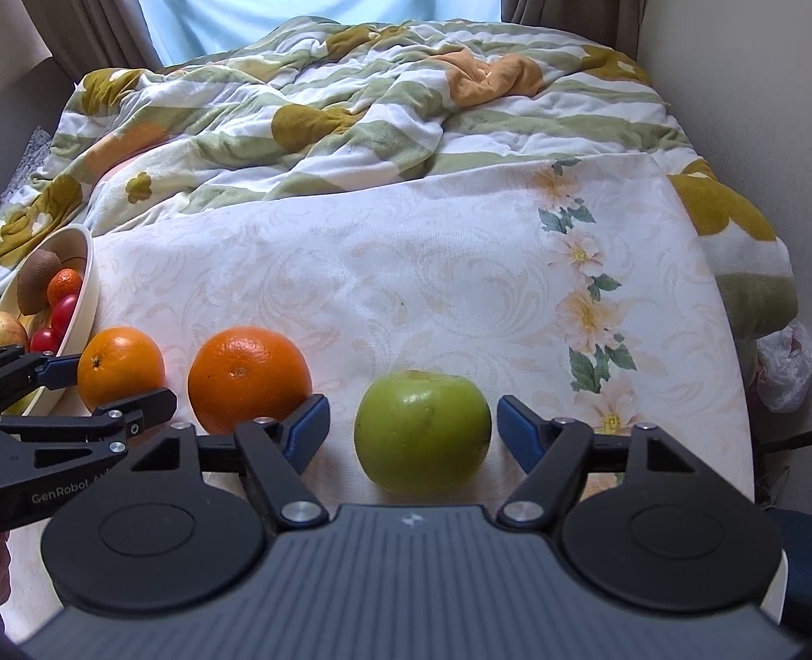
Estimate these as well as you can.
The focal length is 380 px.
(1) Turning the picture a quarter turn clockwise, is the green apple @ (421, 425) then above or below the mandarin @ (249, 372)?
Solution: below
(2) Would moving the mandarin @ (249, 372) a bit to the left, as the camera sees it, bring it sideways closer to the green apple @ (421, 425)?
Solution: no
